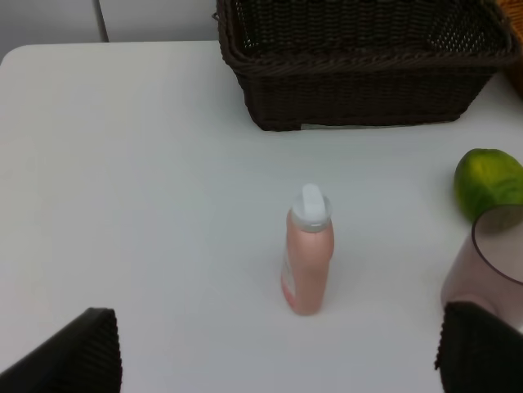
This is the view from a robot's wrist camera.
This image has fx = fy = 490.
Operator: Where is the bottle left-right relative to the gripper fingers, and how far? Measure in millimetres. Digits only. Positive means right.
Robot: 29
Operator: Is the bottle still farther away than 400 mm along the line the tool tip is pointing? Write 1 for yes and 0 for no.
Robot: 0
